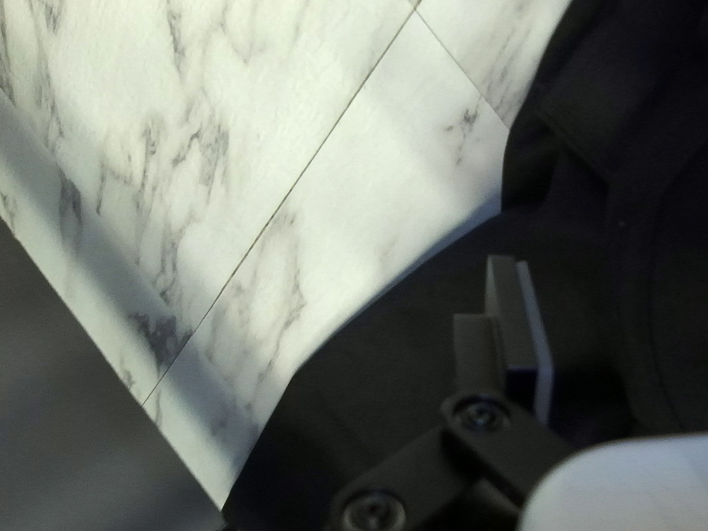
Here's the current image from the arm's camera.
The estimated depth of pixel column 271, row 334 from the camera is 41 cm.
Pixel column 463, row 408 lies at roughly 11 cm from the camera.
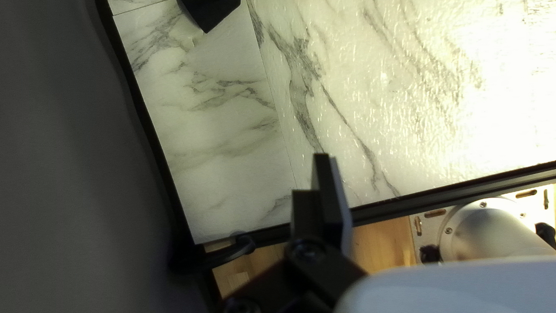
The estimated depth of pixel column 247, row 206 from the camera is 57 cm.
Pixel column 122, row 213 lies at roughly 47 cm from the camera.
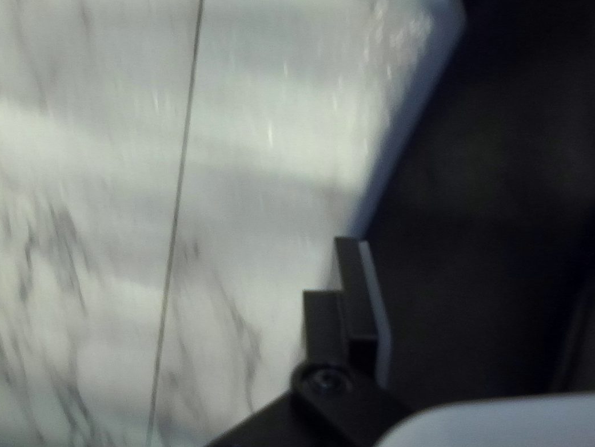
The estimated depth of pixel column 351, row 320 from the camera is 12 cm.
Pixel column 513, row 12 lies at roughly 16 cm from the camera.
